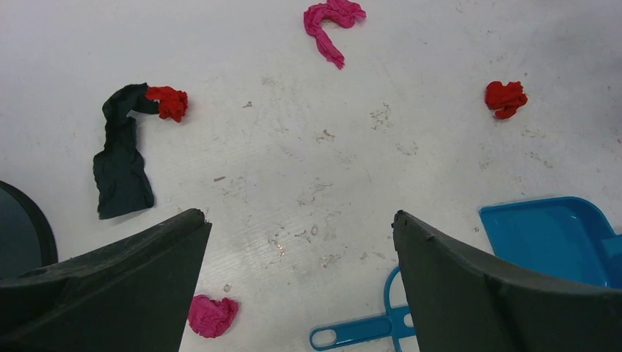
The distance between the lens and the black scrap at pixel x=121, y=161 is 32 centimetres.
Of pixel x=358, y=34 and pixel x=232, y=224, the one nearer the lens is pixel x=232, y=224.
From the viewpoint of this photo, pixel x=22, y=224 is 29 centimetres away.
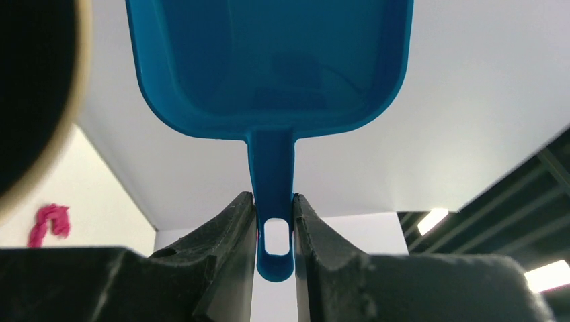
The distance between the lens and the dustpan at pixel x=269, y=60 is 14 centimetres.
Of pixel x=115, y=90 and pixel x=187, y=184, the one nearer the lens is pixel x=115, y=90.
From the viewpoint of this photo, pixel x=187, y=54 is 14 centimetres away.
